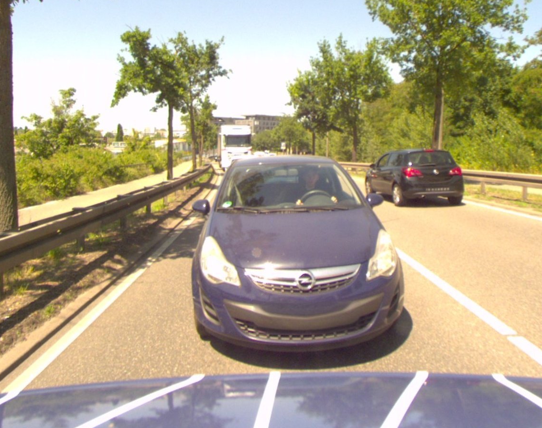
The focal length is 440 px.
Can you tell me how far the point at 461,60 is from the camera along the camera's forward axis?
15667 mm

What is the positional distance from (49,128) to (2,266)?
841 inches

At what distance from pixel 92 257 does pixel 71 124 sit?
17658 millimetres

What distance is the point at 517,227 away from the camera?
867 centimetres

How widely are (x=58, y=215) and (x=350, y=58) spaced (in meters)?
21.0

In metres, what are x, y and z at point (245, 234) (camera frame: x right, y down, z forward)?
(-0.22, 0.15, 3.76)

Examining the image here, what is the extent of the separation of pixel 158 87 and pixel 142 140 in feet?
100

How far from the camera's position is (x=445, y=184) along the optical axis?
31.4ft

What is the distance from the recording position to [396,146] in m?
39.8

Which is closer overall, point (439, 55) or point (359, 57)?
point (439, 55)

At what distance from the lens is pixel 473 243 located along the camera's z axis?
7.41 m

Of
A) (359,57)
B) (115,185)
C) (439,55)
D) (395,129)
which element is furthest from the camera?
(395,129)

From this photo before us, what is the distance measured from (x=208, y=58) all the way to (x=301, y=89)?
48.5 ft

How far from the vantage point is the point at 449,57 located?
16.2 meters

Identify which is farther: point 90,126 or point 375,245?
point 90,126

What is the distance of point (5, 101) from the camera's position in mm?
5249

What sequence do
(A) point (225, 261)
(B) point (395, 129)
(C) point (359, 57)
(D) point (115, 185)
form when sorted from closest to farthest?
(A) point (225, 261) < (D) point (115, 185) < (C) point (359, 57) < (B) point (395, 129)

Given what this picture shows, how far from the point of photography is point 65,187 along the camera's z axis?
46.7 feet

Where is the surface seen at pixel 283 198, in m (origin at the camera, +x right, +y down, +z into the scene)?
(0.17, -0.23, 5.98)

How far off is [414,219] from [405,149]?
102 feet

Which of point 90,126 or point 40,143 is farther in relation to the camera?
point 90,126

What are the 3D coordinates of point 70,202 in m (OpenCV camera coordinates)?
(-6.34, -0.42, 13.85)

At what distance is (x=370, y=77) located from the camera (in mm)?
26947
